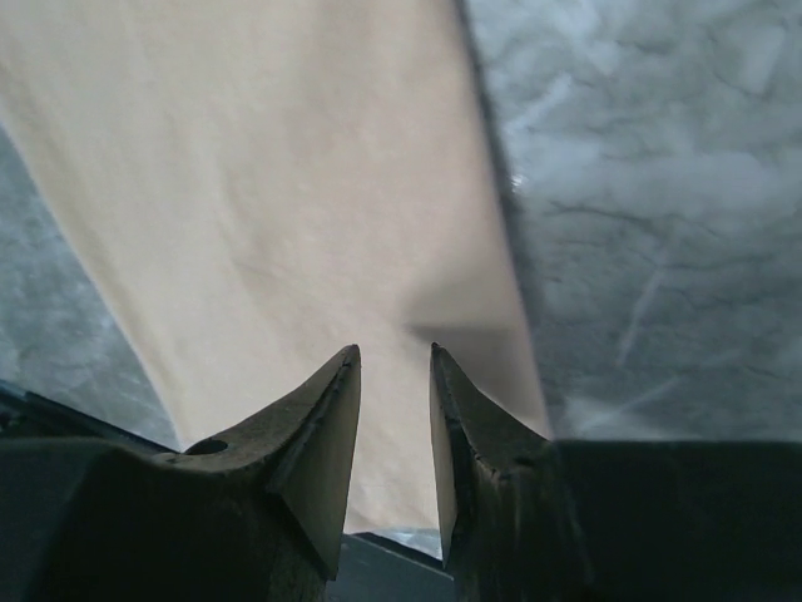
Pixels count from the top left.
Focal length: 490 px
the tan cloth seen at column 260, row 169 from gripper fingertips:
8 centimeters
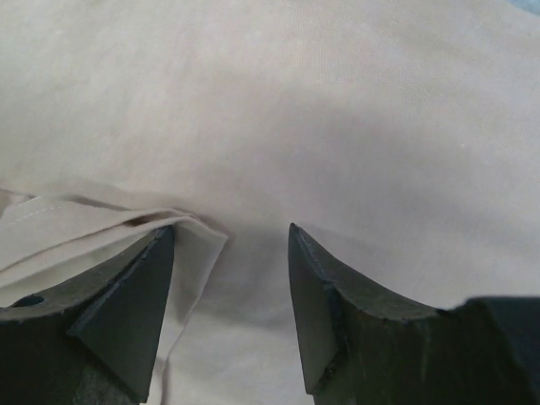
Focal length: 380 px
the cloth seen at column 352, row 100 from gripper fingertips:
7 centimeters
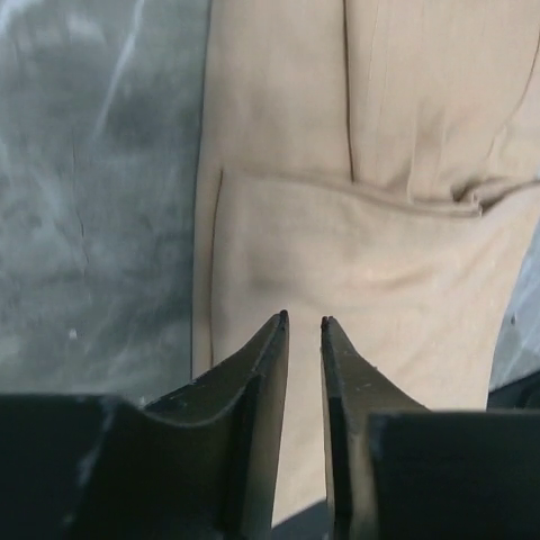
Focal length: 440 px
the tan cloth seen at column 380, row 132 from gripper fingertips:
10 centimeters
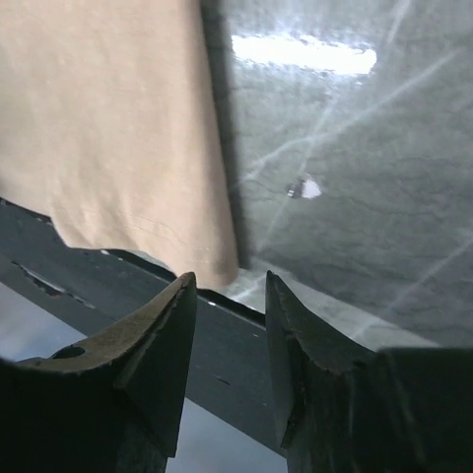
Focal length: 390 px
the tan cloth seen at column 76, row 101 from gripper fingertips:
10 centimeters
